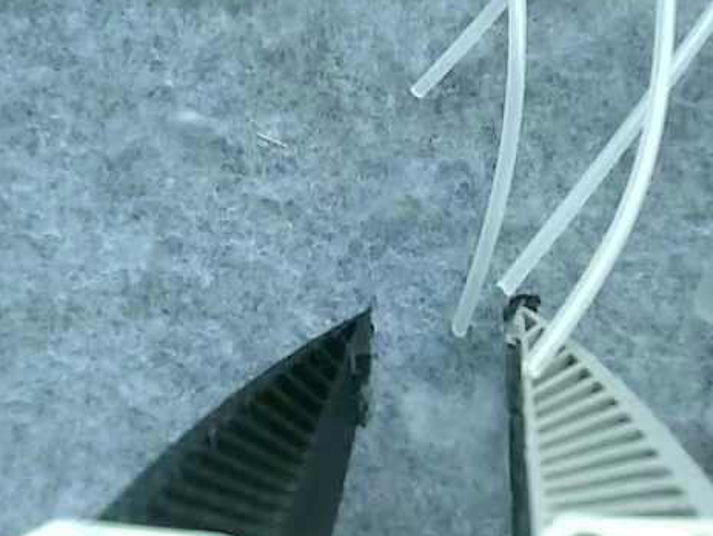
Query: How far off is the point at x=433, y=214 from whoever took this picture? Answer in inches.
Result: 5.2
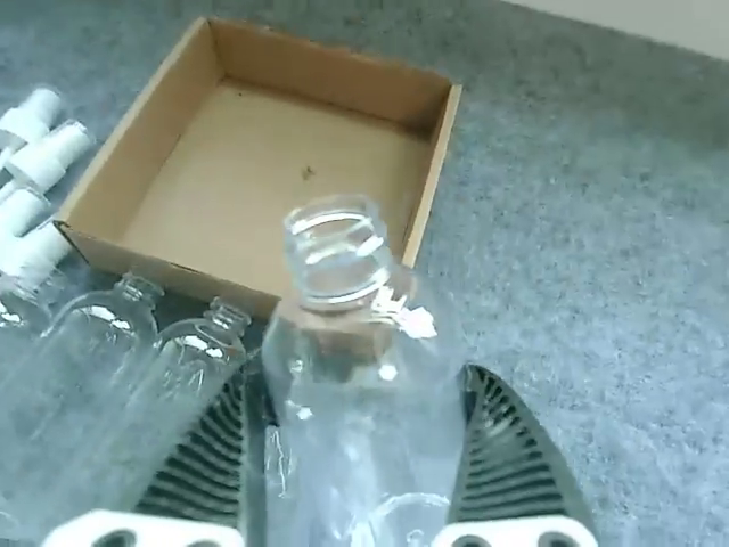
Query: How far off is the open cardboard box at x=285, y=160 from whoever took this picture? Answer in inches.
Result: 11.6
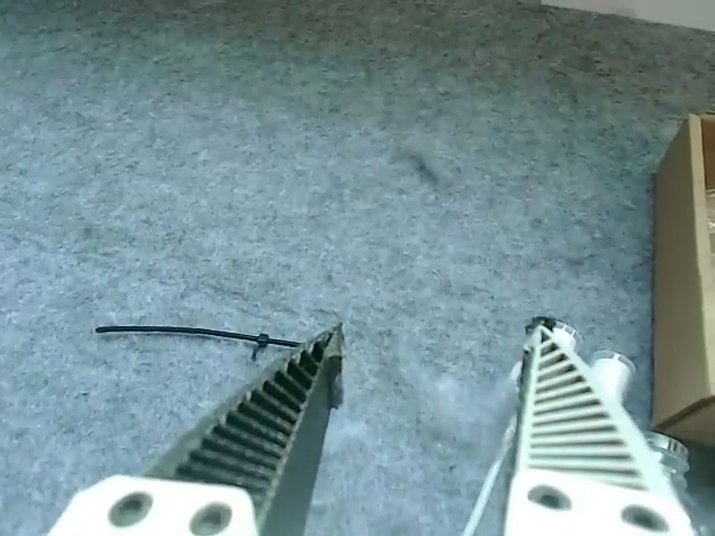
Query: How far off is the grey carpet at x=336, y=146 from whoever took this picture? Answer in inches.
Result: 11.5
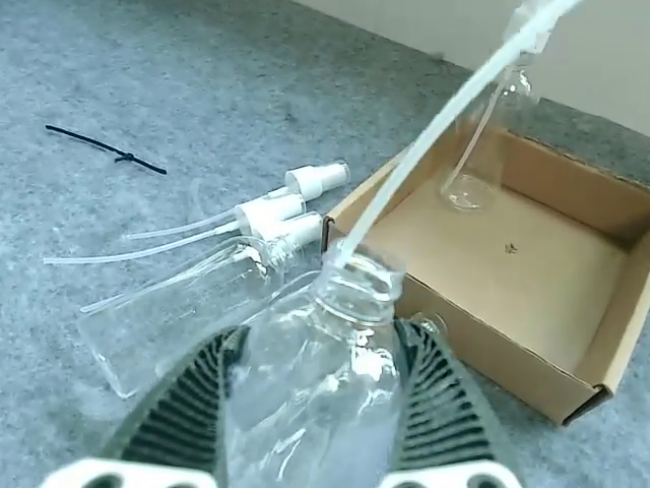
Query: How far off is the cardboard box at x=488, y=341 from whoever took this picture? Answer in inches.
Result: 8.3
